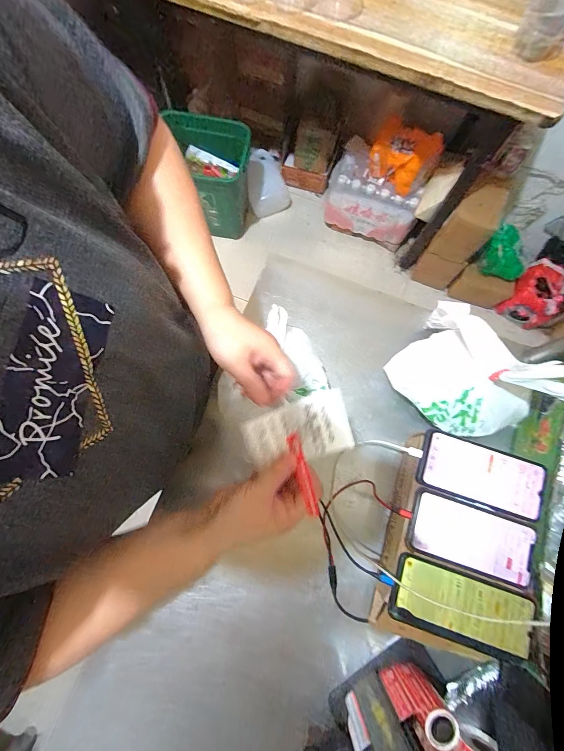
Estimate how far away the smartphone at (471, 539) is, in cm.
42.1
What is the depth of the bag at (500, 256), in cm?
128.2
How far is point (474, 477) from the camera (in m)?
0.433
